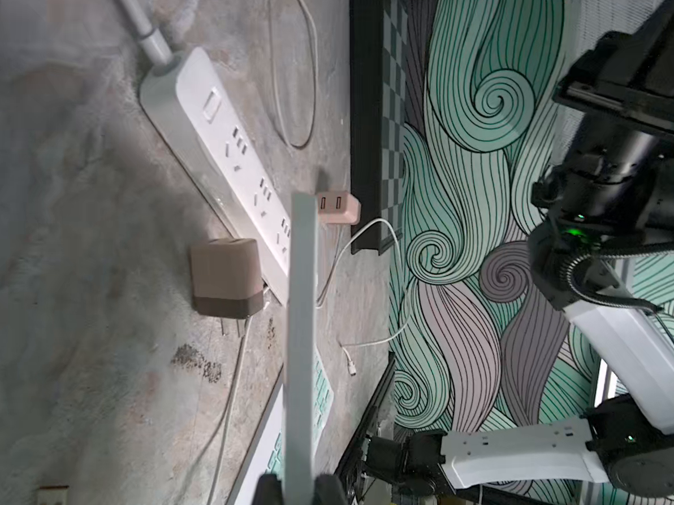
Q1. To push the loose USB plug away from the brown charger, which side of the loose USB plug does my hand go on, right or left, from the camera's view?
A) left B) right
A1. B

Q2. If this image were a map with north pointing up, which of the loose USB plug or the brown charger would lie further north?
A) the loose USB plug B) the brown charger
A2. B

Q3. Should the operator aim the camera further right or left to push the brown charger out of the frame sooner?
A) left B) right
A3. B

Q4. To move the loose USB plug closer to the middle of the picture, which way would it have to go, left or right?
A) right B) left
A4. A

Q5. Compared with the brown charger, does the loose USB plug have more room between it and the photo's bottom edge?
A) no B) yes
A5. A

